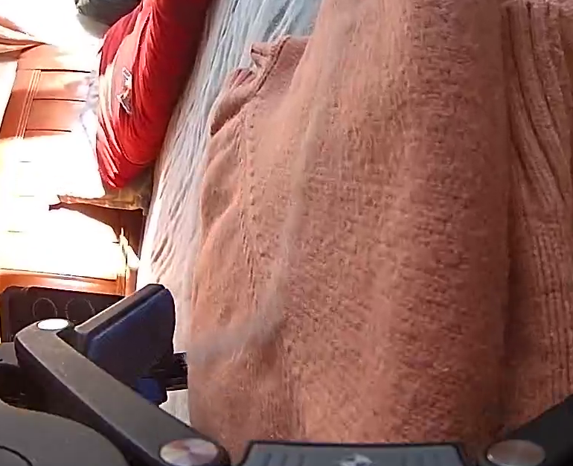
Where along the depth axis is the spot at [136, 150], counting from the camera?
133.6 centimeters
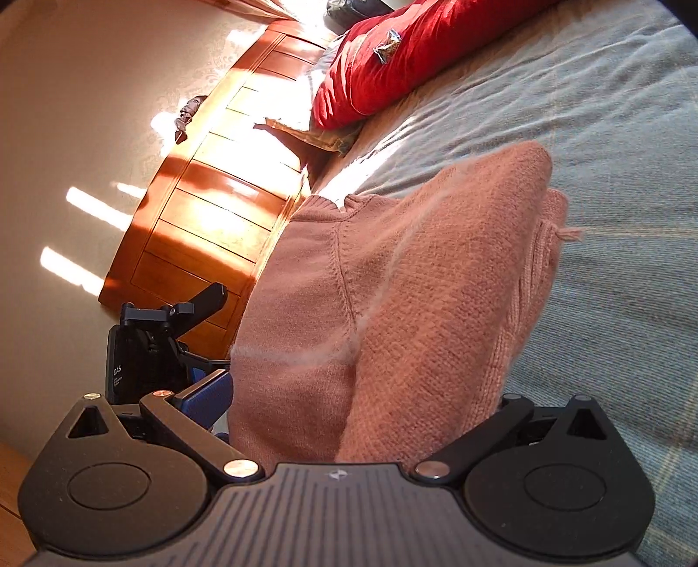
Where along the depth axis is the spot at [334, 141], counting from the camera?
94.8 centimeters
